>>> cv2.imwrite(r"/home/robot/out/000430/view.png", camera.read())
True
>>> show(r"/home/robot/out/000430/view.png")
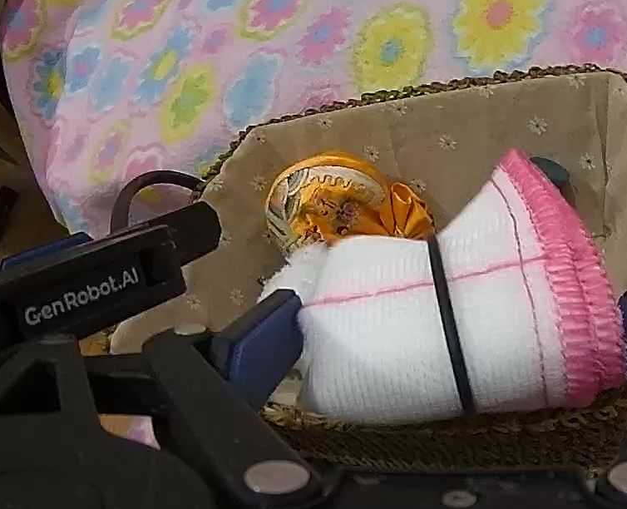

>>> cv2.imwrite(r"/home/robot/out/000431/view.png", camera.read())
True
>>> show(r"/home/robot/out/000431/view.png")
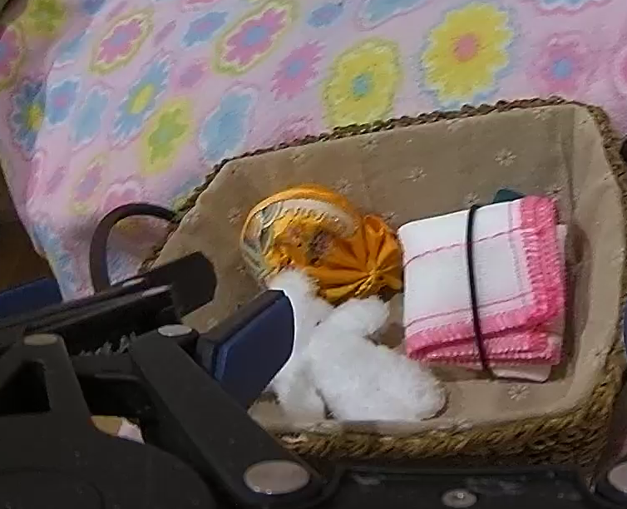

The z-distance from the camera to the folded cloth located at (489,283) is 0.263 m.
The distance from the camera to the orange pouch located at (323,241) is 0.334 m.
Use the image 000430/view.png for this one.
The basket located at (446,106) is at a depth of 0.308 m.
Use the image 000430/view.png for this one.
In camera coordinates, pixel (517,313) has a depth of 0.114 m.
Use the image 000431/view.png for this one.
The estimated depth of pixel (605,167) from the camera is 0.241 m.
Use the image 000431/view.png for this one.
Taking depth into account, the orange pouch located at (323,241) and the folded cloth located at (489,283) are 0.102 m apart.
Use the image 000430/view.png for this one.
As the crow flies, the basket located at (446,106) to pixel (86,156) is 0.308 m.
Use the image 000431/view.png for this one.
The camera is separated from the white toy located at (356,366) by 0.297 m.
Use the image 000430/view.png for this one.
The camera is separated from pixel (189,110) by 0.418 m.
